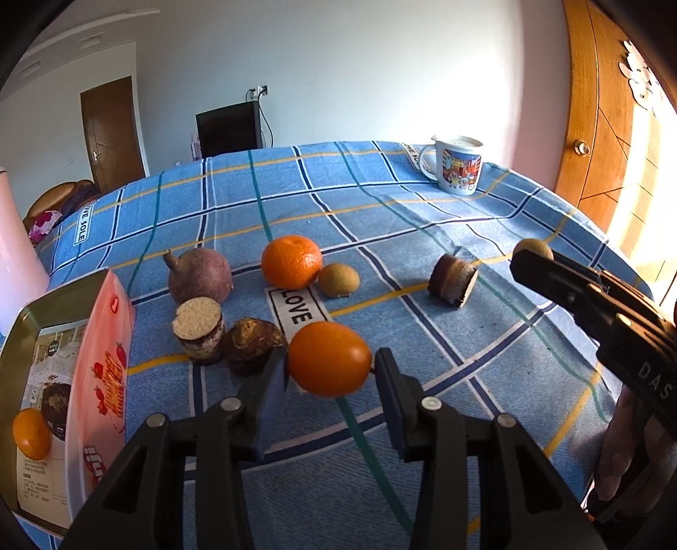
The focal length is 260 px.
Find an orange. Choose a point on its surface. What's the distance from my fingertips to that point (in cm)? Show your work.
Where the fingertips would meet: at (330, 357), depth: about 13.1 cm
Orange: at (328, 359), depth: about 10.5 cm
Ahead = object depth - fingertip depth = 10.5 - 13.1 = -2.6 cm
Right of the fingertips: about -0.1 cm
Down from the fingertips: about -0.6 cm
Total distance = sqrt(ahead^2 + right^2 + down^2) = sqrt((-2.6)^2 + (-0.1)^2 + (-0.6)^2) = 2.7 cm
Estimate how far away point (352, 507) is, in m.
0.09
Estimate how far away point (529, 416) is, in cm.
10.8
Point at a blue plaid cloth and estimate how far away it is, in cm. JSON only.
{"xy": [332, 484], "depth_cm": 9.4}
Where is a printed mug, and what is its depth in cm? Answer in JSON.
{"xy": [459, 157], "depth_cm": 34.5}
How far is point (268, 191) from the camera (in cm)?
35.0
